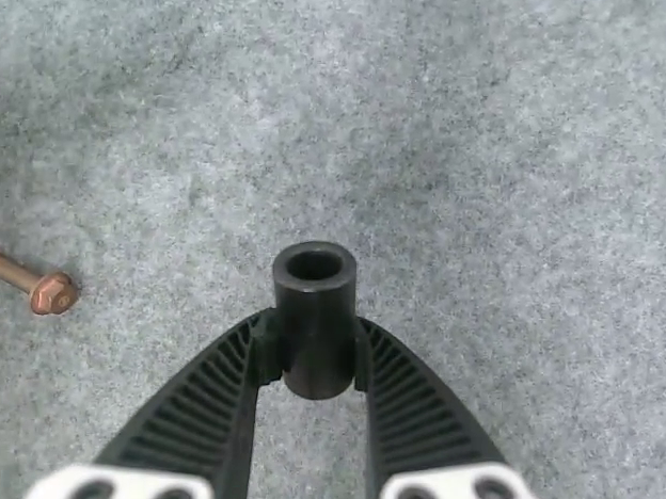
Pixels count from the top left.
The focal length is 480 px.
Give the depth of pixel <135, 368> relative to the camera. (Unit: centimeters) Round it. 22 centimeters
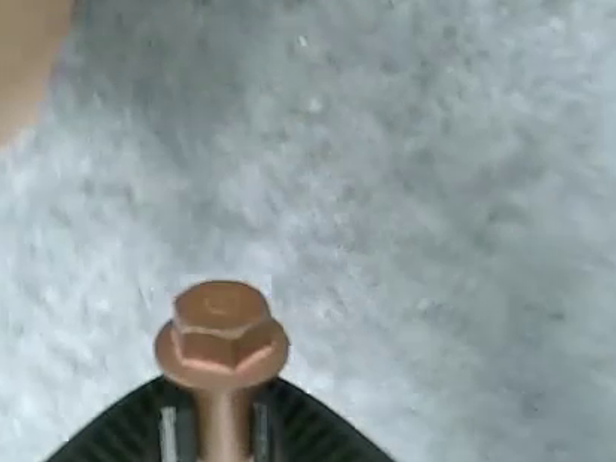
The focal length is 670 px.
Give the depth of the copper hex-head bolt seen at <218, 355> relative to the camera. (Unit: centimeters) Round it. 11 centimeters
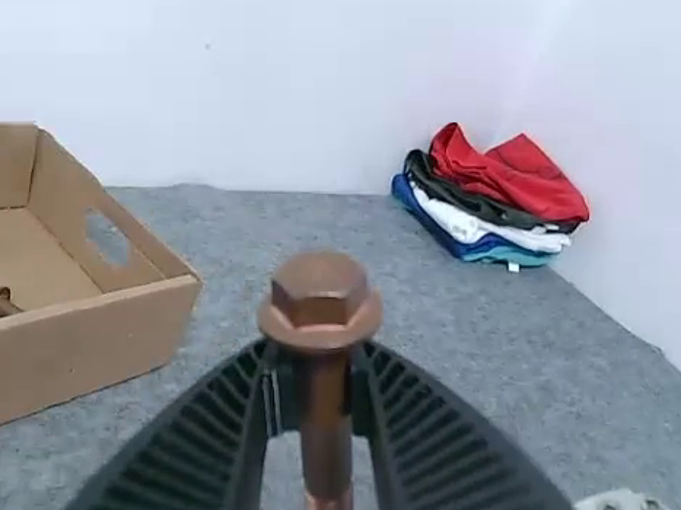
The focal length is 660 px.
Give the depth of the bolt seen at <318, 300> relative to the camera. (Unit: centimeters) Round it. 11 centimeters
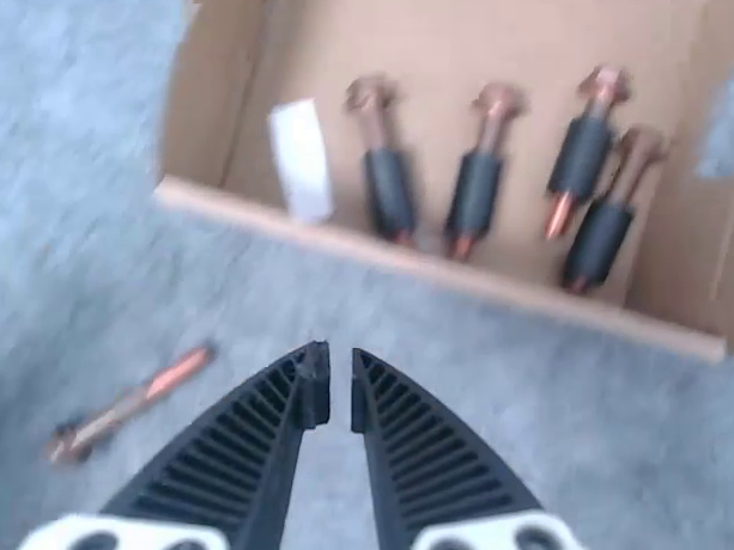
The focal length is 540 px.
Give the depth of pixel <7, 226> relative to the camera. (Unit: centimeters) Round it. 23 centimeters
